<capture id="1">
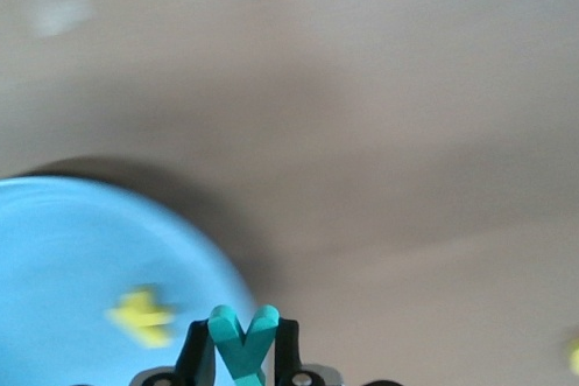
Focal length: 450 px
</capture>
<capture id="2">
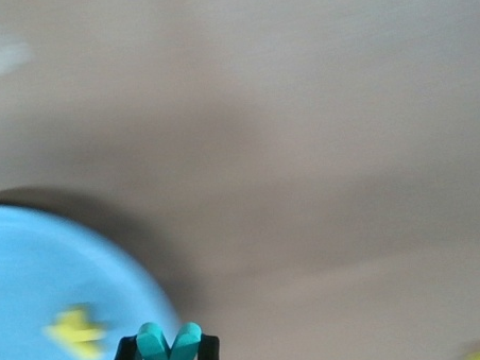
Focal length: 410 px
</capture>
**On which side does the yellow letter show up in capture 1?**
left

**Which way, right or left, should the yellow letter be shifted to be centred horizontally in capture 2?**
right

